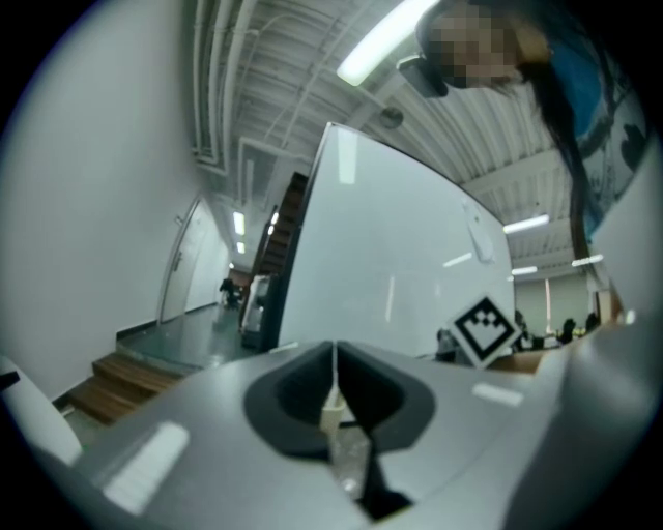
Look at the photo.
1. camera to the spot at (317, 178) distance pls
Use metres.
0.40 m
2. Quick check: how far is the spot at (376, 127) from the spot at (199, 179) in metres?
2.58 m
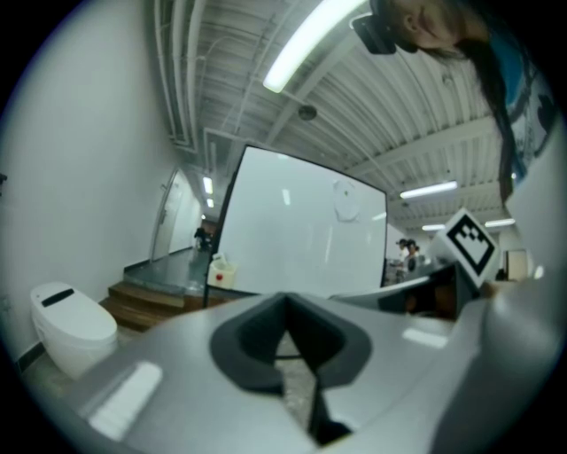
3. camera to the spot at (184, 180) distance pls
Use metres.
2.94 m
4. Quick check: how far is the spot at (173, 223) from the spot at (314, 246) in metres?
3.69 m
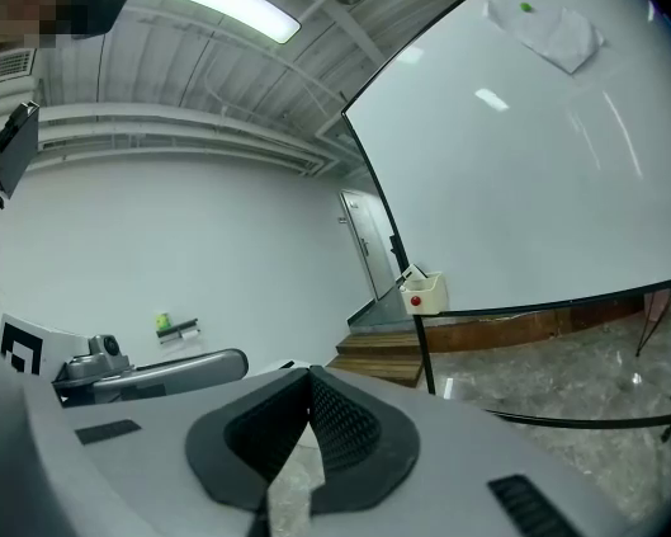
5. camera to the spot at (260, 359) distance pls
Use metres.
1.46 m
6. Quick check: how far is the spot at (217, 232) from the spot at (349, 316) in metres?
1.93 m
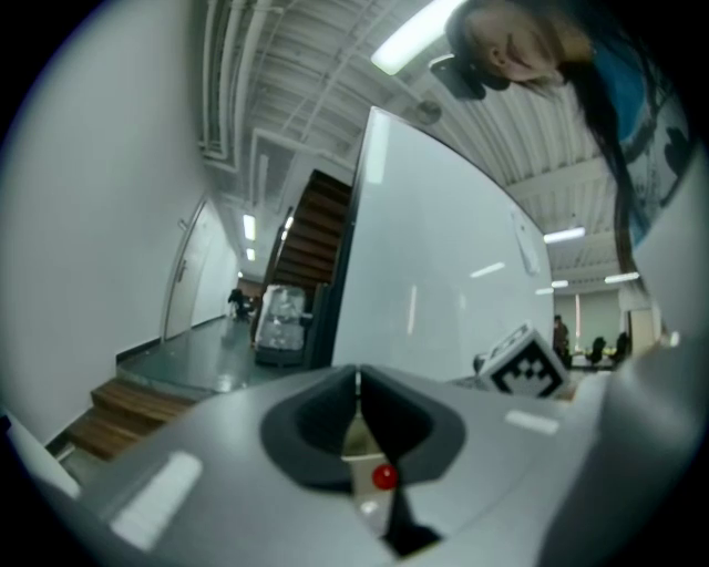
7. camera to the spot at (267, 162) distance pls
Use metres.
1.59 m
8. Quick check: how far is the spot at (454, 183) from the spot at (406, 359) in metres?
0.51 m
